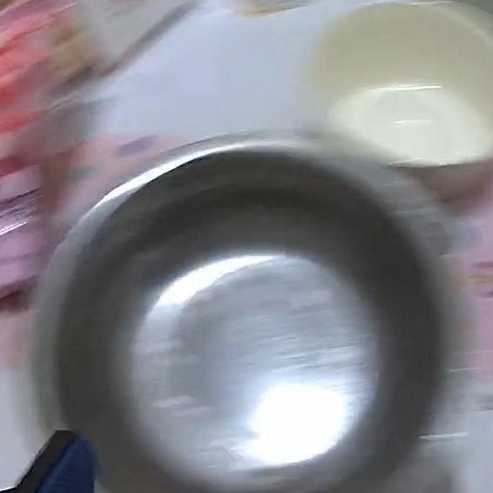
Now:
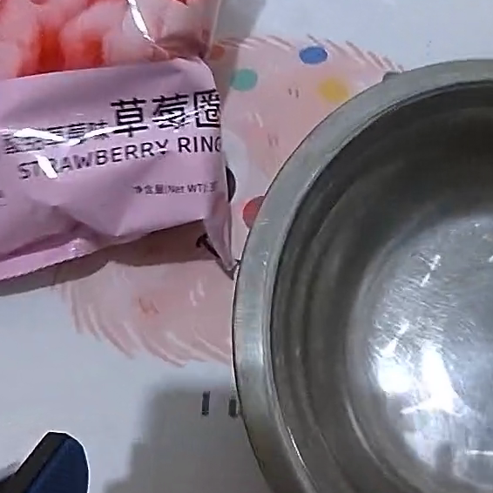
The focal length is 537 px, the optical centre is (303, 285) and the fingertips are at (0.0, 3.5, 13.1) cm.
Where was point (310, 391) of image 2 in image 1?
[86, 410]
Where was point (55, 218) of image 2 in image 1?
out of view
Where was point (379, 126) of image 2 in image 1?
[127, 207]
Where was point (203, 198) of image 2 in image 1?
[34, 263]
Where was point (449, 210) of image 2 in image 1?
[210, 257]
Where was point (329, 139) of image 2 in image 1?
[89, 223]
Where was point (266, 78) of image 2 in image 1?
[99, 170]
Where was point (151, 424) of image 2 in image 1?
[23, 428]
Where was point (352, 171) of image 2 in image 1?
[117, 241]
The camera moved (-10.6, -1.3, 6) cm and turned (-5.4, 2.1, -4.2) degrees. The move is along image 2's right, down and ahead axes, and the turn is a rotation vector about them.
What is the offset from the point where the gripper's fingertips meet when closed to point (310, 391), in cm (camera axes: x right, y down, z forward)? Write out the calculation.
In image 1: (86, 410)
Lens distortion: too large to triangulate
Depth by eye: about 16.2 cm
Right of the camera = (x - centre x) * depth / focal length = (310 - 303) * 16.2 / 537 = 0.2 cm
Down from the camera = (y - centre y) * depth / focal length = (391 - 285) * 16.2 / 537 = 3.2 cm
From the fingertips = (right, down, depth) - fingertips = (0.2, 3.2, 16.2) - (0.0, 3.5, 13.1) = (0.2, -0.3, 3.1) cm
If I closed now, would that point be between the fingertips? no
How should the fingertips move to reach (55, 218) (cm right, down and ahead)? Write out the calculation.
In image 1: out of view, so can't triangulate
Depth by eye: about 15.5 cm
Right of the camera: about -7.8 cm
Down from the camera: about -2.1 cm
From the fingertips = (right, down, depth) - fingertips = (-7.8, -2.1, 15.5) - (0.0, 3.5, 13.1) = (-7.8, -5.6, 2.4) cm
If I closed now, would that point be between the fingertips? no
